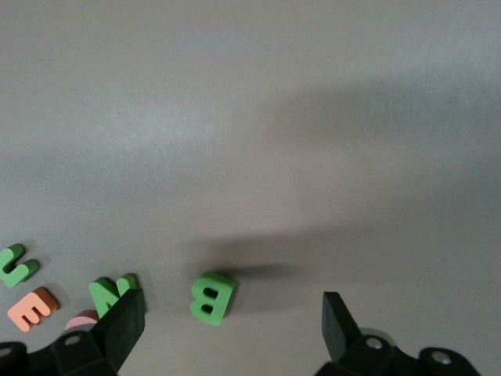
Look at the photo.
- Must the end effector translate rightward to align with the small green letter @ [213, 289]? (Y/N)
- N.
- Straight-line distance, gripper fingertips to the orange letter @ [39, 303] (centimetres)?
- Close to 14.8 centimetres.
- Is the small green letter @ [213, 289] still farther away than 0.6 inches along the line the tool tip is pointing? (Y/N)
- Y.
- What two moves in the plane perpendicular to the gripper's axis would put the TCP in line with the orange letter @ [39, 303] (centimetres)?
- It's 13.9 centimetres left and 2.0 centimetres down in the gripper's frame.
